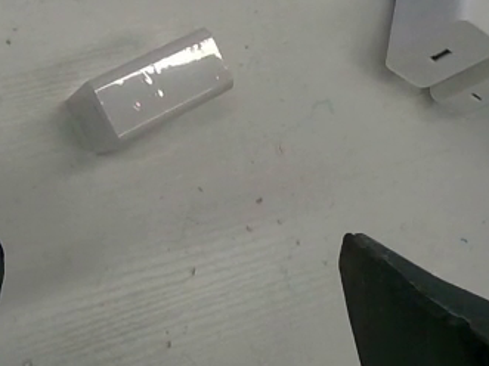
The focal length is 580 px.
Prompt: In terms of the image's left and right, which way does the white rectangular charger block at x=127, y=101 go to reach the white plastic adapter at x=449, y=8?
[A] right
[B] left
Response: [A] right

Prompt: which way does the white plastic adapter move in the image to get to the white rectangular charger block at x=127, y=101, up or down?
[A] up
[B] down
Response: [B] down

